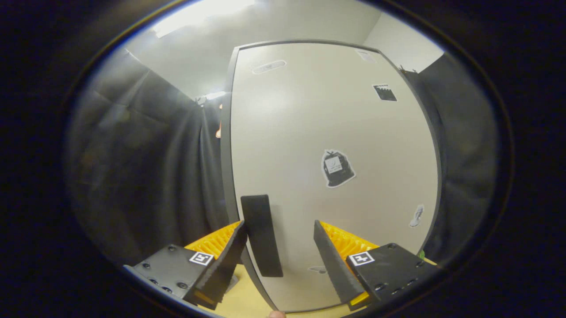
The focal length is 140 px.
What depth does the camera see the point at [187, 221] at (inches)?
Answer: 22.5
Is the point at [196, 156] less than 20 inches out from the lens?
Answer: No
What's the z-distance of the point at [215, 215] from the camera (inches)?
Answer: 28.4
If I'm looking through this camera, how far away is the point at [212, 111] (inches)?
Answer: 29.8
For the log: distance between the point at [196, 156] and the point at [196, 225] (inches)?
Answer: 17.7
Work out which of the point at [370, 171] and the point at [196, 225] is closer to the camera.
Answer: point at [370, 171]
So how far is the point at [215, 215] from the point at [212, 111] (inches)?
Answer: 28.2
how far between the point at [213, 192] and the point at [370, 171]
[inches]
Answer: 30.9
